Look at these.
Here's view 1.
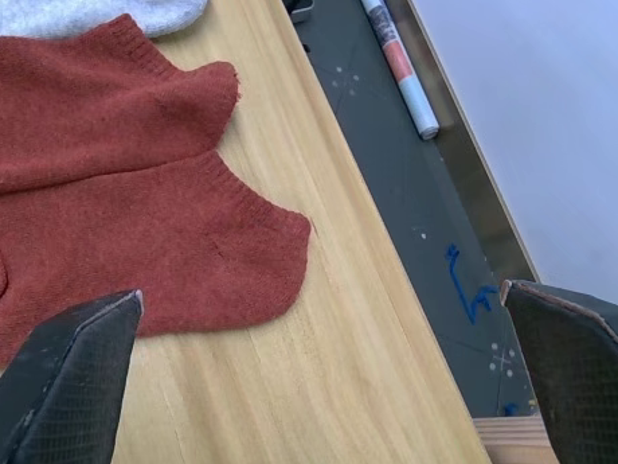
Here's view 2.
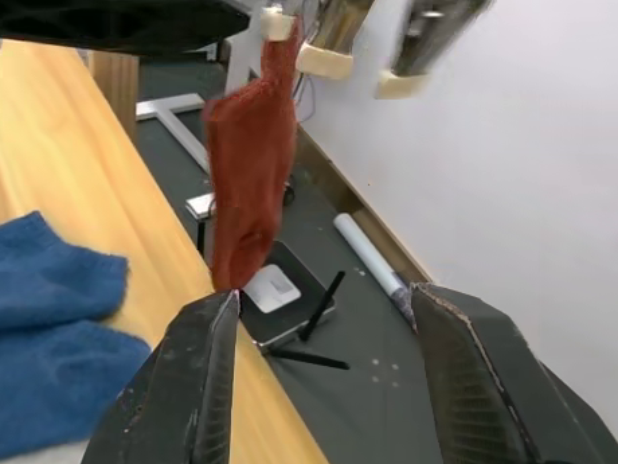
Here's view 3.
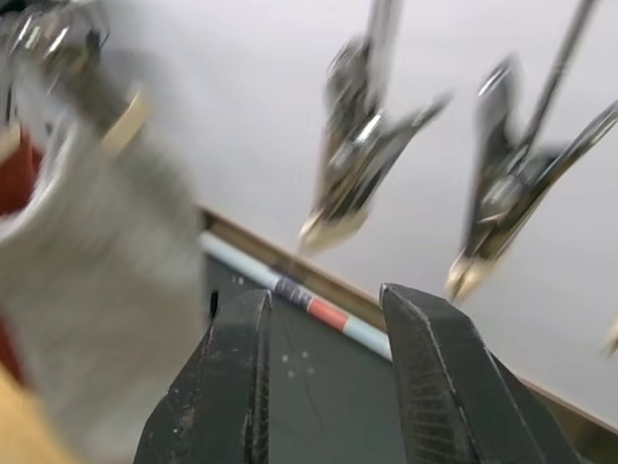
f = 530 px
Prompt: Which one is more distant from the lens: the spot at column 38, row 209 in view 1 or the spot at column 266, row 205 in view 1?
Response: The spot at column 266, row 205 in view 1, I'd say.

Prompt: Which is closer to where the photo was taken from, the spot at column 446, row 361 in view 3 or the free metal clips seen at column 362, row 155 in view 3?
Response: Pretty sure it's the spot at column 446, row 361 in view 3.

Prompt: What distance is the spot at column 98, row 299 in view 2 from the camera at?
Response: Roughly 31.1 centimetres.

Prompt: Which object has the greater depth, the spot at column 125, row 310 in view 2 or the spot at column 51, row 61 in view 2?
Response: The spot at column 51, row 61 in view 2 is more distant.

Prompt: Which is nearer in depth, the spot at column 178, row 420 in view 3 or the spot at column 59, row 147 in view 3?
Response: The spot at column 178, row 420 in view 3 is closer to the camera.

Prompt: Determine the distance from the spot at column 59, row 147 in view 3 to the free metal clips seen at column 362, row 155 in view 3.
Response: 10.8 centimetres or so.

